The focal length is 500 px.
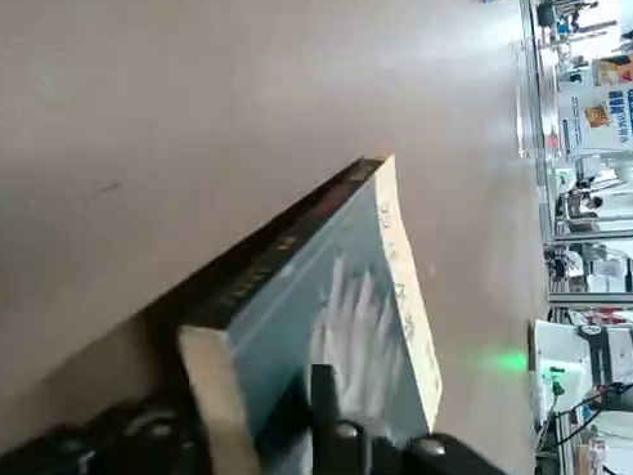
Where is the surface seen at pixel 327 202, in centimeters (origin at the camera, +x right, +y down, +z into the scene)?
(0.4, -1.4, 19.9)

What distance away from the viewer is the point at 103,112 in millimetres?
127

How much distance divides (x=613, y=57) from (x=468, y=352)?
1.096 m

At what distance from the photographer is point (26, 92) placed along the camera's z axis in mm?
108

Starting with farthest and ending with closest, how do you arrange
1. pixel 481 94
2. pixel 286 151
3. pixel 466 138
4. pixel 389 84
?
pixel 481 94
pixel 466 138
pixel 389 84
pixel 286 151

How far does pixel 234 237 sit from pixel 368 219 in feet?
0.233

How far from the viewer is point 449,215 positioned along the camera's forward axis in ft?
1.584

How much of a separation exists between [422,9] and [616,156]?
95.7cm

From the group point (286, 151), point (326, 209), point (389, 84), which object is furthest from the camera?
point (389, 84)

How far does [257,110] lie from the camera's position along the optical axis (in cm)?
19.4

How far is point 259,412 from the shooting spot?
119 millimetres

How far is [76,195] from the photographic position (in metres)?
0.119

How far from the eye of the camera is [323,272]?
6.51 inches

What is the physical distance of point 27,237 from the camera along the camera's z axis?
0.350 ft

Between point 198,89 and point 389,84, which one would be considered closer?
point 198,89

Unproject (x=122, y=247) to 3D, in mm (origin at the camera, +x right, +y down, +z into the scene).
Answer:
(-51, 3, 130)

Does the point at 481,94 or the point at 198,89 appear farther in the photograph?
the point at 481,94

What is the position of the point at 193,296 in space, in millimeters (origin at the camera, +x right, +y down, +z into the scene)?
(-38, 18, 154)

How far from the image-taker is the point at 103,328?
0.123 metres

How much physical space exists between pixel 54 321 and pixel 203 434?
44mm

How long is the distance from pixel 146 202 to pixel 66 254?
29mm

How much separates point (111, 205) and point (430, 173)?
33.9 centimetres

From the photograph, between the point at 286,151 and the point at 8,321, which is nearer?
the point at 8,321
